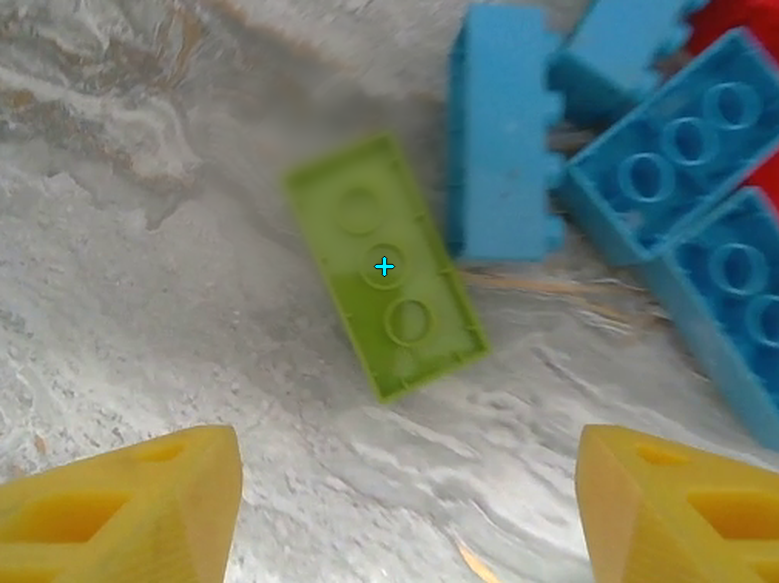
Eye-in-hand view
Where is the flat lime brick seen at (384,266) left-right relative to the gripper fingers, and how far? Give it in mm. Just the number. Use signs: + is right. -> -6
